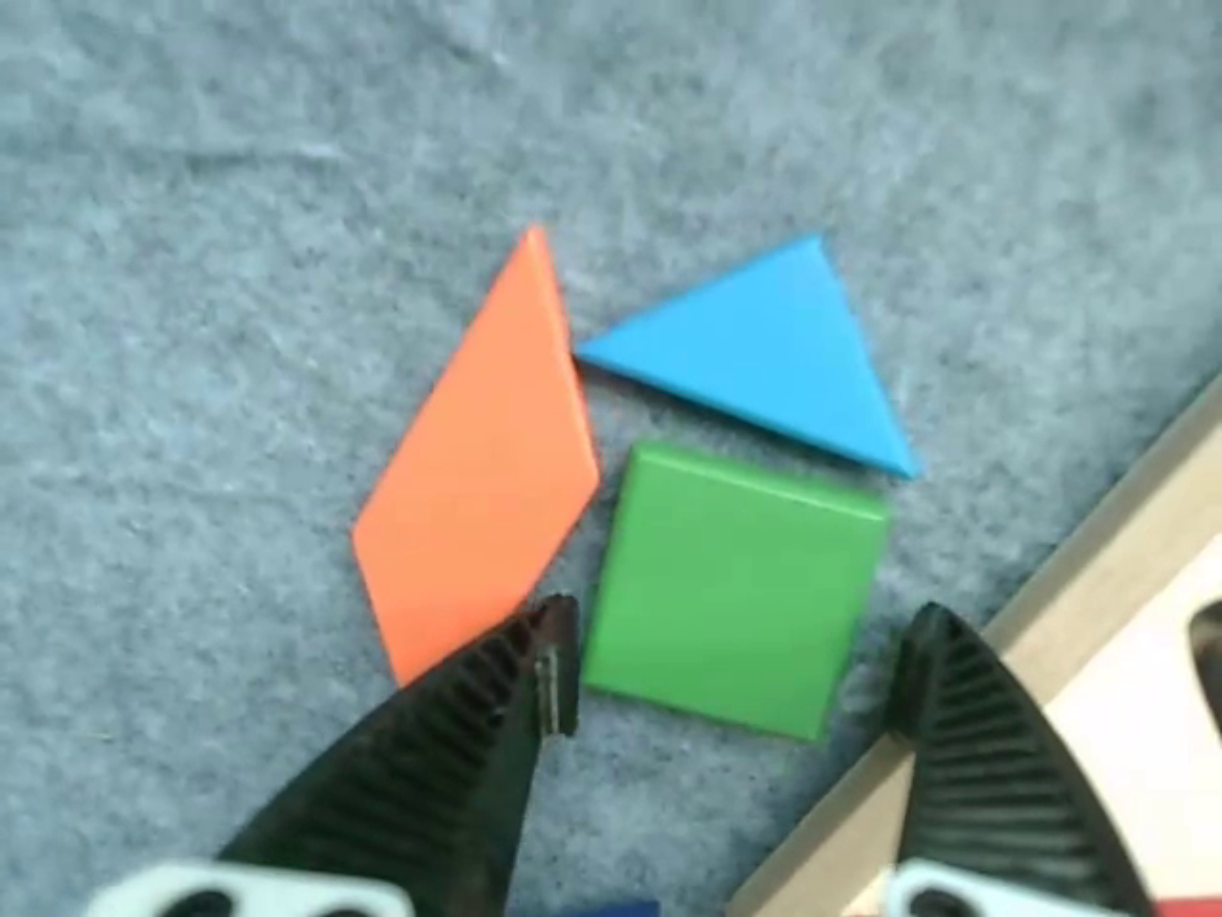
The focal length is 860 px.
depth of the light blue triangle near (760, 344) Somewhere near 11cm.
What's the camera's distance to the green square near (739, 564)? Its depth is about 11cm.
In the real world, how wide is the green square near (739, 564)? About 3cm, judging by the image.
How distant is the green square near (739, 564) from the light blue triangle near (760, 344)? Straight line: 3cm.
